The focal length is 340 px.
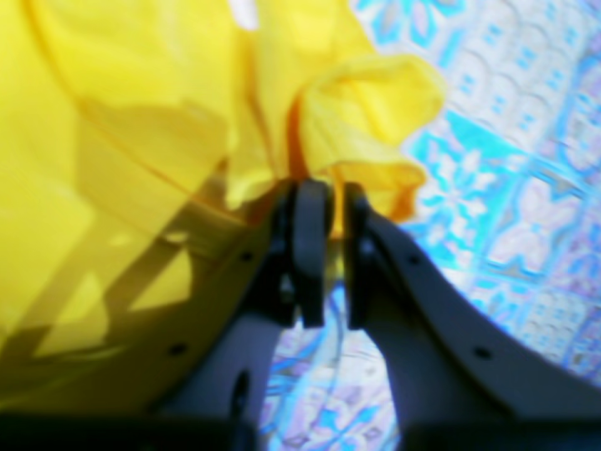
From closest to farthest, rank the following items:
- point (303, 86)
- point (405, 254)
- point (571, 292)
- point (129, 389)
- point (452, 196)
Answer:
point (129, 389), point (405, 254), point (303, 86), point (452, 196), point (571, 292)

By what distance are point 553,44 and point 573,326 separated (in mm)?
253

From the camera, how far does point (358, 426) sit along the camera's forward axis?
23.9cm

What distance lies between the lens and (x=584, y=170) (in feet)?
0.78

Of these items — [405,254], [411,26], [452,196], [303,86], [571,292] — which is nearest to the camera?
[405,254]

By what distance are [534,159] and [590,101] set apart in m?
0.06

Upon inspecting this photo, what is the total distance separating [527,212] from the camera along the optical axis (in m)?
0.23

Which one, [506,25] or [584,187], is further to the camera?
[584,187]

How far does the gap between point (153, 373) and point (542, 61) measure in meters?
0.25

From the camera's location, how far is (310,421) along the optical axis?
0.728 ft

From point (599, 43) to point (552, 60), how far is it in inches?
1.74

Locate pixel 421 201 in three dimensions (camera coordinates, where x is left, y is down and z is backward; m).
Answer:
(-0.071, -0.014, -0.197)

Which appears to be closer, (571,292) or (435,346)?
(435,346)

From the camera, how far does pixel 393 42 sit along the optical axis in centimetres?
16.3

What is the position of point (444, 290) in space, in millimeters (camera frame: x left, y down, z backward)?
(-30, 14, -70)

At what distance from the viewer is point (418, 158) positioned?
0.615ft

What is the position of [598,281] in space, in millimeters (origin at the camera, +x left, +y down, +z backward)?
(-273, 51, -292)

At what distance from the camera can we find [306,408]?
0.710 feet

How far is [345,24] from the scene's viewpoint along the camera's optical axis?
0.13 metres

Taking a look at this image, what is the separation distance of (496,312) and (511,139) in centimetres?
13.1

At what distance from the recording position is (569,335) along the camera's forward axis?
30.3 cm

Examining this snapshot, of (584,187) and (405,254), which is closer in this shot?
(405,254)
